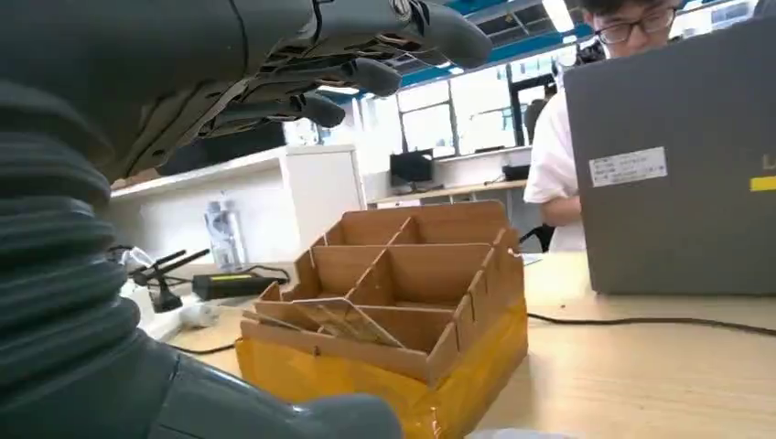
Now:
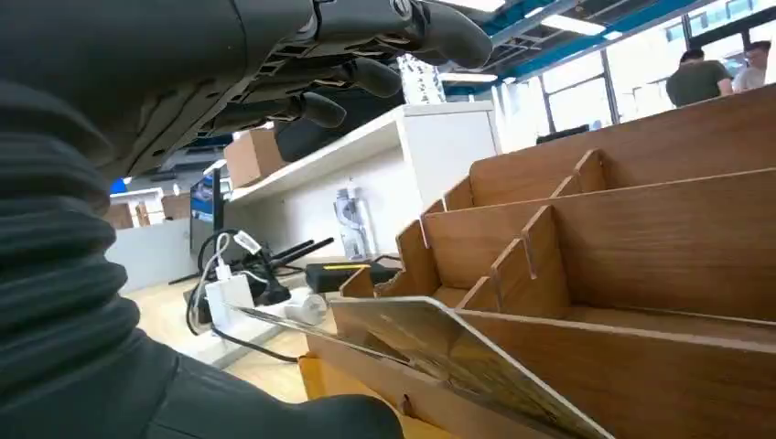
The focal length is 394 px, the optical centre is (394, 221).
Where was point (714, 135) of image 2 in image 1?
[458, 219]
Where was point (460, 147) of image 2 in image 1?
[329, 179]
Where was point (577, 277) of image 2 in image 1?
[398, 286]
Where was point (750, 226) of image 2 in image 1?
[460, 265]
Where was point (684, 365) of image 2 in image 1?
[423, 319]
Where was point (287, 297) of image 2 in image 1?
[179, 305]
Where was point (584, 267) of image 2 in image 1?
[401, 281]
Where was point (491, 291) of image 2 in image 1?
[356, 294]
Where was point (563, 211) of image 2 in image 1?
[393, 253]
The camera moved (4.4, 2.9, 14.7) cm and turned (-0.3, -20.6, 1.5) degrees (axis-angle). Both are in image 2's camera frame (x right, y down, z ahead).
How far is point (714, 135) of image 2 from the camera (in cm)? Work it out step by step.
Same point in image 1: (458, 219)
Lens distortion: small
Without the rotation = (458, 219) rotated by (0.3, 20.6, -1.5) degrees = (620, 213)
Parallax in x = 620 - 714 = -94 px
Pixels from centre = 620 - 394 = 226 px
Depth = (focal length · move right - pixels from centre · move ahead) / parallax = (394 · 4.4 - 226 · 14.7) / (-94) = (1733.6 - 3322.2) / (-94) = -1588.6 / (-94) = 16.9 cm
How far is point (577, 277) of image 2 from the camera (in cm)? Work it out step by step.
Same point in image 1: (398, 286)
Lens distortion: small
Without the rotation = (398, 286) rotated by (0.3, 20.6, -1.5) degrees = (548, 286)
Parallax in x = 548 - 577 = -29 px
Pixels from centre = 548 - 394 = 154 px
Depth = (focal length · move right - pixels from centre · move ahead) / parallax = (394 · 4.4 - 154 · 14.7) / (-29) = (1733.6 - 2263.8) / (-29) = -530.2 / (-29) = 18.3 cm
